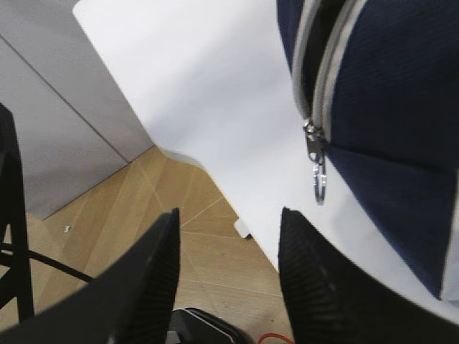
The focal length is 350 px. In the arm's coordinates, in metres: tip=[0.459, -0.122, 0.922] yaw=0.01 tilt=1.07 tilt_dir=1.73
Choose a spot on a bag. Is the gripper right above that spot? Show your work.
Bag: at (374, 64)
Where the gripper would land: (278, 310)
Error right in the image ~ 0.055 m
Error up in the image ~ 0.037 m
Image right, in the arm's axes = (cos(yaw), sin(yaw)) = (cos(0.01), sin(0.01)) = (1.000, 0.010)
Image up, in the arm's axes = (-sin(yaw), cos(yaw)) = (-0.010, 1.000)
Move = error right * image right + error up * image up = 0.055 * (1.000, 0.010) + 0.037 * (-0.010, 1.000) = (0.055, 0.038) m
Goal = tip + move = (0.459, -0.122) + (0.055, 0.038) = (0.514, -0.084) m
Distance to move = sqrt(0.055**2 + 0.038**2) = 0.067 m
Lined up (within 0.02 m)? 0.067 >= 0.02, so no
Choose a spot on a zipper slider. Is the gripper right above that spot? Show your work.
Zipper slider: at (313, 134)
Where the gripper would land: (278, 310)
Error right in the image ~ 0.036 m
Error up in the image ~ 0.053 m
Image right, in the arm's axes = (cos(yaw), sin(yaw)) = (cos(0.01), sin(0.01)) = (1.000, 0.010)
Image up, in the arm's axes = (-sin(yaw), cos(yaw)) = (-0.010, 1.000)
Move = error right * image right + error up * image up = 0.036 * (1.000, 0.010) + 0.053 * (-0.010, 1.000) = (0.035, 0.053) m
Goal = tip + move = (0.459, -0.122) + (0.035, 0.053) = (0.494, -0.069) m
Distance to move = sqrt(0.035**2 + 0.053**2) = 0.064 m
Lined up (within 0.02 m)? 0.064 >= 0.02, so no
